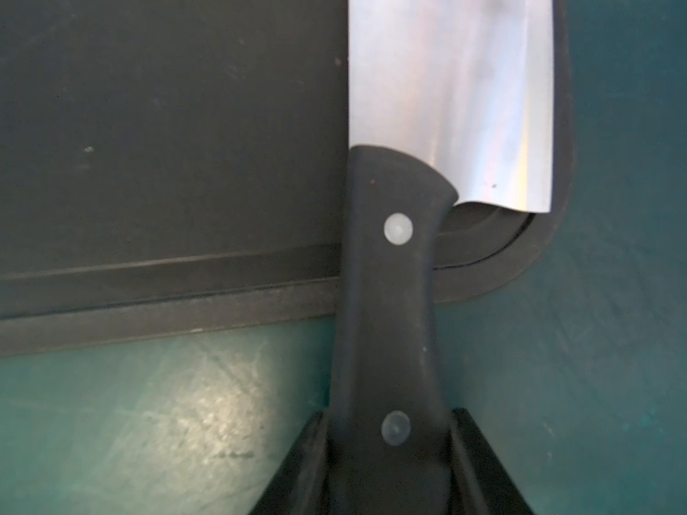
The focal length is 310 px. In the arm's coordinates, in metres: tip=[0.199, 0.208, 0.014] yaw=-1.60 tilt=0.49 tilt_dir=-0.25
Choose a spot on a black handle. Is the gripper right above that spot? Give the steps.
Black handle: pixel (390, 476)
Going straight down, the gripper lands at: (380, 438)
Gap right in the picture ≈ 0.000 m
Gap up in the picture ≈ 0.001 m
Picture right, in the arm's axes = (cos(yaw), sin(yaw)) = (cos(-1.60), sin(-1.60)) = (-0.029, -1.000)
Picture up, in the arm's axes = (-sin(yaw), cos(yaw)) = (1.000, -0.029)
Move = gap right · picture right + gap up · picture up = 0.000 · (-0.029, -1.000) + 0.001 · (1.000, -0.029) = (0.001, 0.000) m
Target = tip + move = (0.199, 0.208) + (0.001, 0.000) = (0.200, 0.208) m
Distance to move = √(0.001² + 0.000²) = 0.001 m
Lined up (within 0.02 m)? 0.001 < 0.02, so yes
